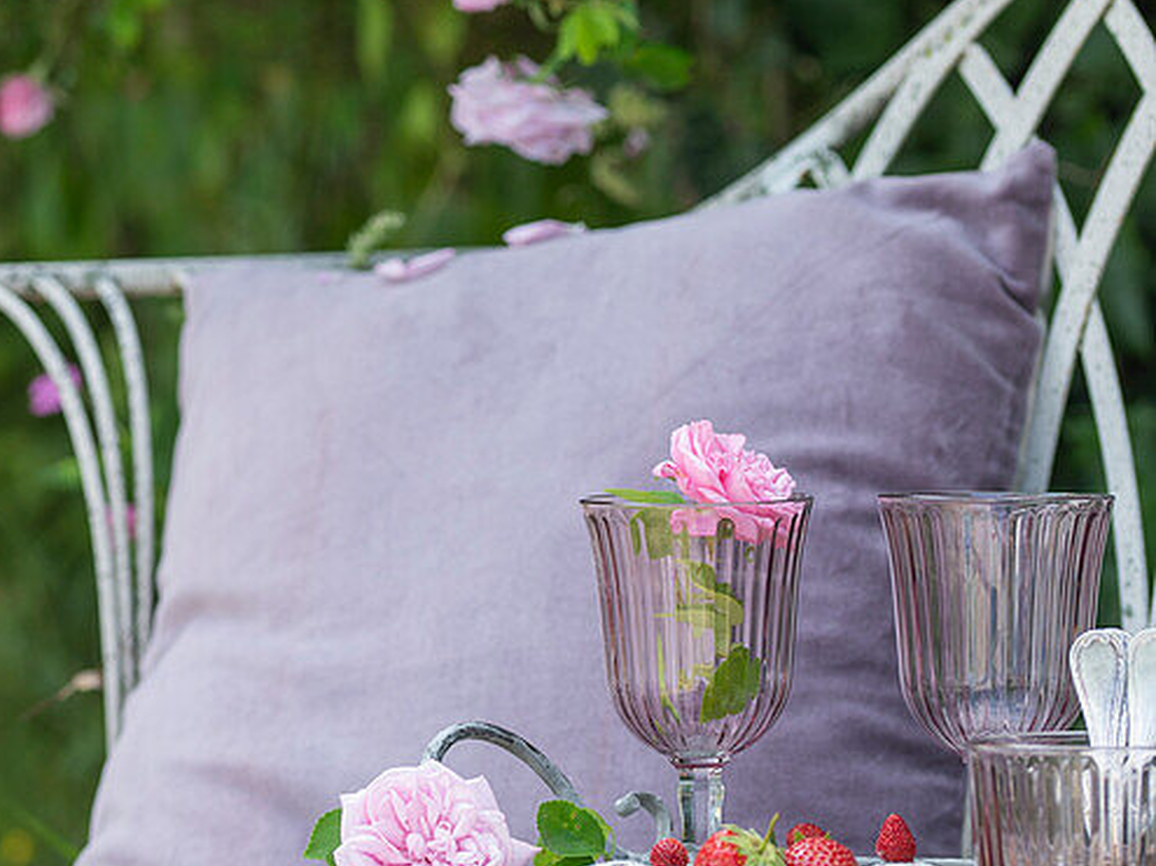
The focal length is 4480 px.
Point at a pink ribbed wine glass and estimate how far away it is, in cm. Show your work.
Pixel: (697, 636)
Edge pixels: (680, 503), (713, 832)
Size in the image = sqrt((713 - 680)^2 + (832 - 503)^2) = 331 px
True size ≈ 12.1 cm
Distance from the camera = focal length * true size / size in the image = 4480 * 12.1 / 331 = 163.8 cm
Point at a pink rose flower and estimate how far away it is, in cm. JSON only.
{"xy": [421, 850], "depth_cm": 159.9}
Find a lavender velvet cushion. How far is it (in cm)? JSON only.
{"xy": [486, 549], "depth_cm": 190.0}
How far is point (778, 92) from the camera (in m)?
2.513
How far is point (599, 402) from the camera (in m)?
1.919
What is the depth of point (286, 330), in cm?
206.0
